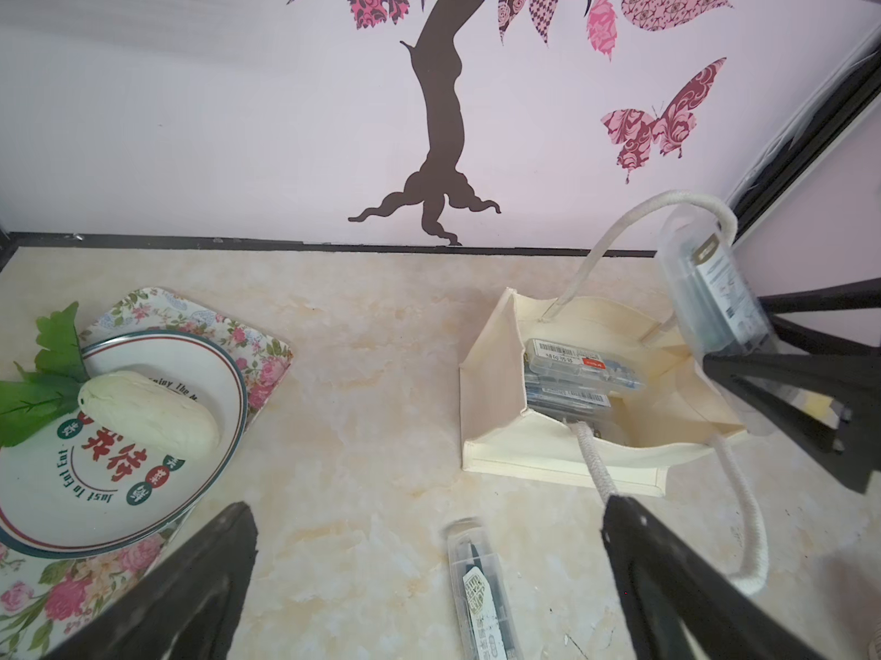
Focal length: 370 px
If you kept only the pixel columns with index below width / 2, would the part of the plate near [64, 502] still be visible? Format: JSON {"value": "yes"}
Which side of the frame should the arm head for if it wants to touch the plate near [64, 502]: right or left? Format: JSON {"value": "left"}
